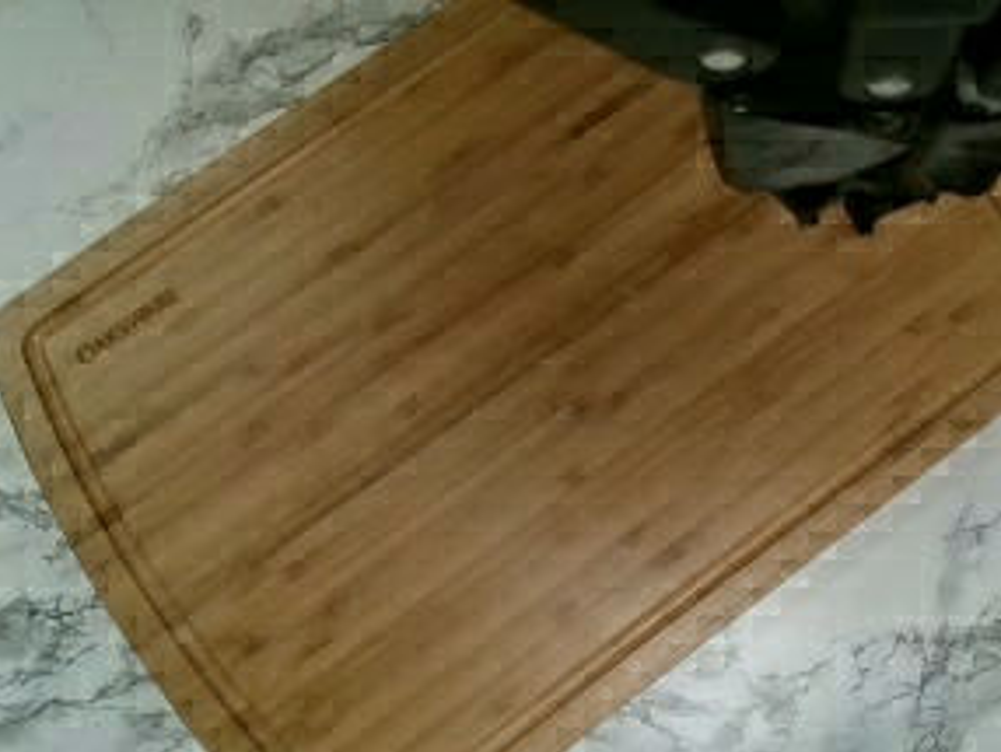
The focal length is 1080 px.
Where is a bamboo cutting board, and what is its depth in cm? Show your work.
Location: (533, 435)
Edges: (324, 92), (732, 617)
Span in pixels = √((732 − 324)² + (617 − 92)²) = 665 px
Actual span ≈ 29.2 cm
Depth = focal length × actual span ÷ span in pixels = 1080 × 29.2 ÷ 665 = 47.4 cm
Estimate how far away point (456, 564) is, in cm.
44.8
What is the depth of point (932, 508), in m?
0.47
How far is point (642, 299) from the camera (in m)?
0.47
